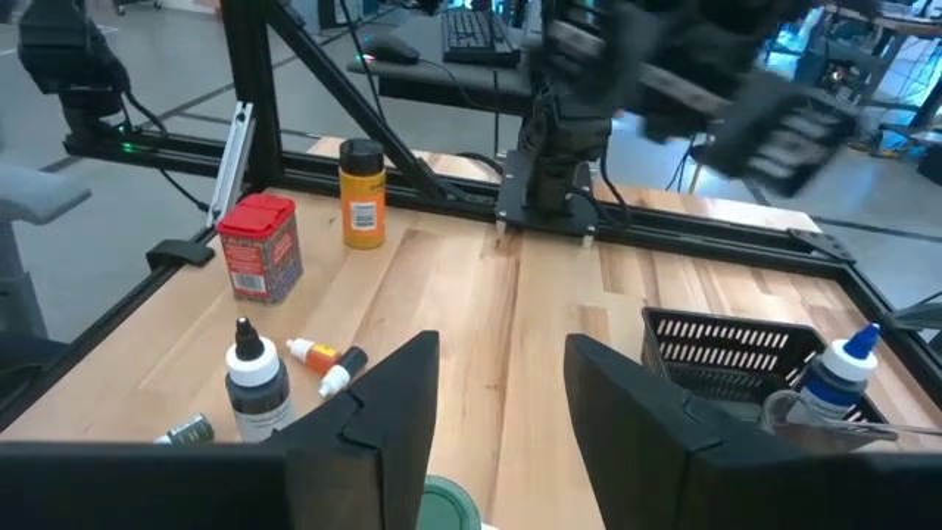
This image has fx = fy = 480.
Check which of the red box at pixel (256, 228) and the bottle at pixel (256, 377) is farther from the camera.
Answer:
The red box, I'd say.
